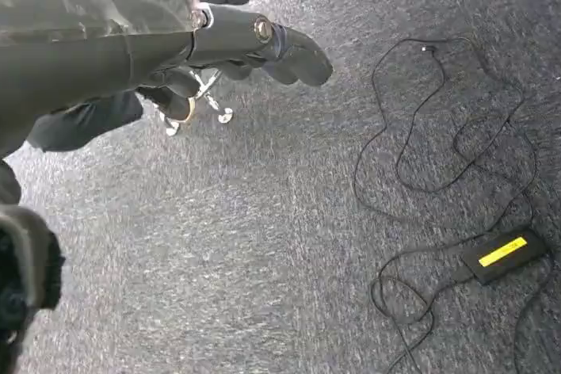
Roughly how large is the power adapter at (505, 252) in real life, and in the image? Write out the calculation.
Real size ≈ 11.5 cm
Edges: (471, 269), (538, 236)
Size in the image = √((538 − 471)² + (269 − 236)²) = 75 px
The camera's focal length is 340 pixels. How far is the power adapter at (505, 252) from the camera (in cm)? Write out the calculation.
Depth = focal length × real size ÷ size in the image = 340 × 11.5 ÷ 75 = 52.1 cm
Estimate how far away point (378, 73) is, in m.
0.83
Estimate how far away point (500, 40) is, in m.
0.71
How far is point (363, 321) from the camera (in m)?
0.64
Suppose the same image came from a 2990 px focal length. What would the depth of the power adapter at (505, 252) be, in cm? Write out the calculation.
Depth = focal length × real size ÷ size in the image = 2990 × 11.5 ÷ 75 = 458.5 cm
